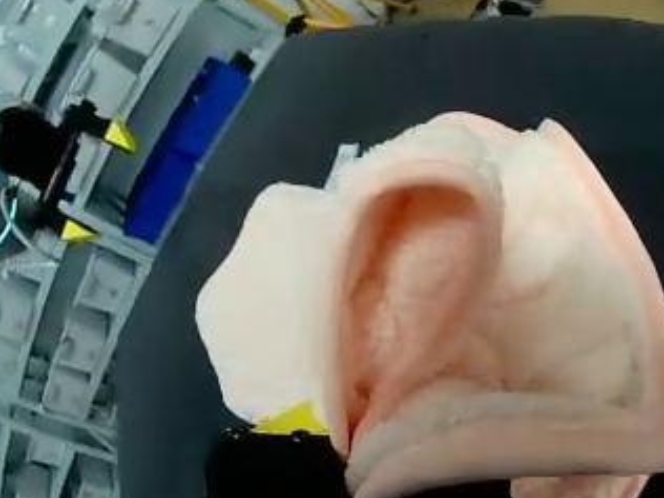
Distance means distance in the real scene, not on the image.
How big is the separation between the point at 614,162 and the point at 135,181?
7.794 ft

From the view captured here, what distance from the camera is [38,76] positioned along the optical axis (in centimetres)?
149.6

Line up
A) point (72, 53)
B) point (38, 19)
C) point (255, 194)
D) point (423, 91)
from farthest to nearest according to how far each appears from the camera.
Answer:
point (72, 53), point (38, 19), point (255, 194), point (423, 91)

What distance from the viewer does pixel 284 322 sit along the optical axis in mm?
270

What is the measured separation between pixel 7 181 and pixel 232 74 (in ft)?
4.628

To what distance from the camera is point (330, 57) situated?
49.0 cm

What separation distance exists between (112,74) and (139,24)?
0.763ft

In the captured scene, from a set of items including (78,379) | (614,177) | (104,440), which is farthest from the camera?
(104,440)

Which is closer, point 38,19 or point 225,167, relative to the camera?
point 225,167

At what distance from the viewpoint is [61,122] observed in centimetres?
39.9

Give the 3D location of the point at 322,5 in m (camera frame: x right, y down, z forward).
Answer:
(-0.060, -1.133, 1.847)

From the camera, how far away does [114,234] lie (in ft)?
6.027

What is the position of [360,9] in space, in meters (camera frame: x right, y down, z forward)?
(0.141, -1.335, 2.216)

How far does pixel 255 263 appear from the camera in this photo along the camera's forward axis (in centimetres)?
31.7

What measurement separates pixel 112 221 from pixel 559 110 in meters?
2.044

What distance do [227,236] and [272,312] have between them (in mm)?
249

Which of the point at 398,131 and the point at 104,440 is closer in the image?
the point at 398,131

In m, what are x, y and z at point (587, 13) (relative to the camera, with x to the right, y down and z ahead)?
(0.843, -0.787, 1.147)

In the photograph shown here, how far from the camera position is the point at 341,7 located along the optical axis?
218.4cm

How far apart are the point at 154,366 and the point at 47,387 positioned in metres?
2.016

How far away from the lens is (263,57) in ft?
5.845

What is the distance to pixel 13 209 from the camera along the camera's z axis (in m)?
0.458

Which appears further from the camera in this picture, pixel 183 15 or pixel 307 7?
pixel 307 7
